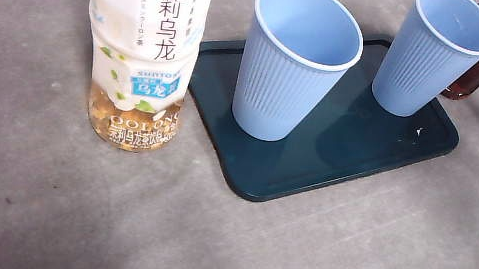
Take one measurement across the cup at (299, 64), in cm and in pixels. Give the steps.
True size: about 7.4 cm
Edges: (244, 52), (342, 74)
Apparent size = sqrt((342 - 244)^2 + (74 - 52)^2) = 100 px
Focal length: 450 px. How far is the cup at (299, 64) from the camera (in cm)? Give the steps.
Distance = focal length * true size / apparent size = 450 * 7.4 / 100 = 33.3 cm
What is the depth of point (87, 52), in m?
0.367
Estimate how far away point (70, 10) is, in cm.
38.0
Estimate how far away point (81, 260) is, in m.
0.291
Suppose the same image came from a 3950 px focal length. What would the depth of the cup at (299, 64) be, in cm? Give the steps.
Distance = focal length * true size / apparent size = 3950 * 7.4 / 100 = 292.3 cm
